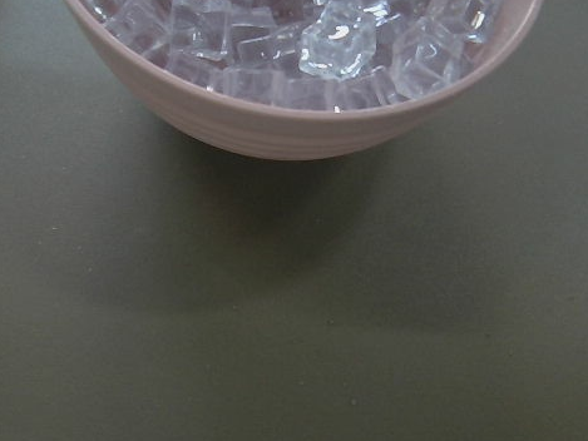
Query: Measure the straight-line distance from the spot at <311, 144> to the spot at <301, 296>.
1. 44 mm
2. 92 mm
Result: 2. 92 mm
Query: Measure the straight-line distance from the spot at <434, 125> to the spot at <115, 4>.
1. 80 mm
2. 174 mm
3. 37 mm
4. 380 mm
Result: 2. 174 mm
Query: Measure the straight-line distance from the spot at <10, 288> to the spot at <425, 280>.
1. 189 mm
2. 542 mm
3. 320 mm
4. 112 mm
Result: 1. 189 mm
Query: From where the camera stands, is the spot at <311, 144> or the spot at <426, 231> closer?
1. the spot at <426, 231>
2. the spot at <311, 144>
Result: 2. the spot at <311, 144>
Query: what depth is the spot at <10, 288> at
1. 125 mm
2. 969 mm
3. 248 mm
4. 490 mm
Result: 3. 248 mm
